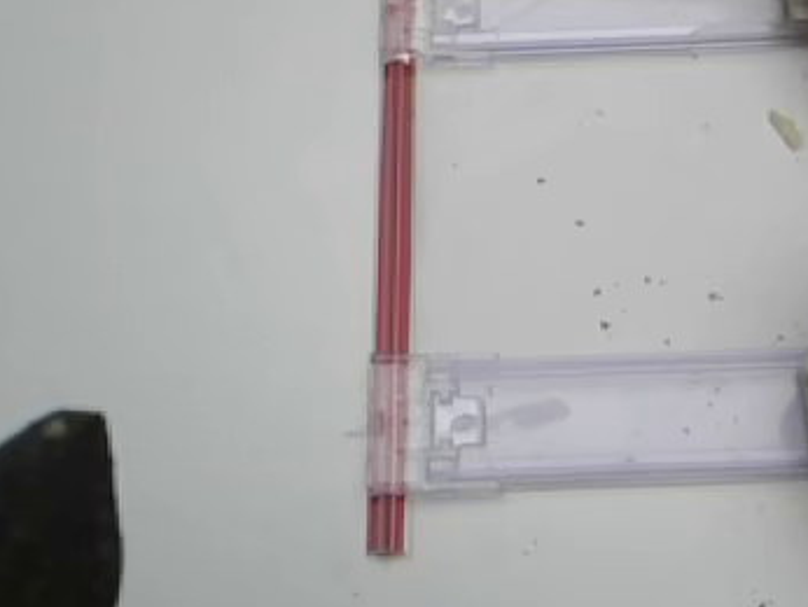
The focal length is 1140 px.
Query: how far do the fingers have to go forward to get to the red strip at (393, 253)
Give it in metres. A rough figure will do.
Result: About 0.21 metres, forward only.
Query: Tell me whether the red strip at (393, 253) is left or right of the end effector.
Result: It's left for the red strip at (393, 253).
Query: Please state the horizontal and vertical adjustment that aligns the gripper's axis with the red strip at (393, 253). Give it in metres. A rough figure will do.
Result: It's 0.03 metres left and 0.06 metres down in the gripper's frame.
